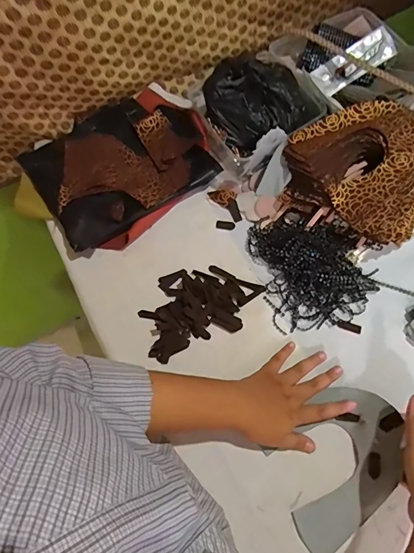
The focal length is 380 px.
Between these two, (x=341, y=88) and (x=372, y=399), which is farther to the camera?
(x=341, y=88)

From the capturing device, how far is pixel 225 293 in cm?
51.1

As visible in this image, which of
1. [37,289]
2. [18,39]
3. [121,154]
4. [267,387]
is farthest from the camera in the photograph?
[37,289]

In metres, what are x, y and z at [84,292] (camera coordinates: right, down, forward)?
(-0.169, 0.023, 0.523)

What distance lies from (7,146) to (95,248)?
0.897 feet

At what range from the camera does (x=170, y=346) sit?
1.588ft

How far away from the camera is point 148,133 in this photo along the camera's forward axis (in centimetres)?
60.1

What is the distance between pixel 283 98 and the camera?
21.03 inches

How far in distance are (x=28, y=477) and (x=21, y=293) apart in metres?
0.935

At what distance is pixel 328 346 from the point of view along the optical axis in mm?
490

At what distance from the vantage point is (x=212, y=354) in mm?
486

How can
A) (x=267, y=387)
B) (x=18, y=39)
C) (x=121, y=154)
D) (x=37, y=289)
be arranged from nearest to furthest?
(x=267, y=387) < (x=18, y=39) < (x=121, y=154) < (x=37, y=289)

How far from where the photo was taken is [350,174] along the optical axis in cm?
53.3

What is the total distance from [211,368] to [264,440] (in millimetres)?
105

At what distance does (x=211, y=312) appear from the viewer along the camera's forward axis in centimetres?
50.0

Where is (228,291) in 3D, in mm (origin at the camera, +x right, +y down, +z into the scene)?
(29, 21, 513)

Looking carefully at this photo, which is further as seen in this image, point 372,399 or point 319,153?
point 319,153

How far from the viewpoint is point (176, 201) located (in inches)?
22.26

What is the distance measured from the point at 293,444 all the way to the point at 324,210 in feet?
0.992

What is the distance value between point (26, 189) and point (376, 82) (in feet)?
1.882

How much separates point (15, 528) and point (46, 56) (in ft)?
1.820

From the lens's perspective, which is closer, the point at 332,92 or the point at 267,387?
the point at 267,387

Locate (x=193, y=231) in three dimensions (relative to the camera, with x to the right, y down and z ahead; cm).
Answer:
(-2.1, -6.7, 55.7)
